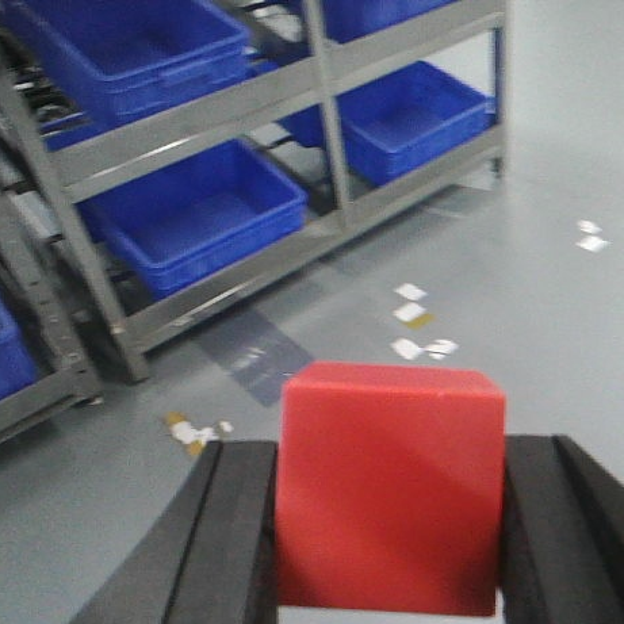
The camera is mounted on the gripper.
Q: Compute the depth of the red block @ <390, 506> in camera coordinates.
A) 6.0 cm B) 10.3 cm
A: B
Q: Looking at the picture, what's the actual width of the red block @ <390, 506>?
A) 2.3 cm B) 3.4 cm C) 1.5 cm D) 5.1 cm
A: B
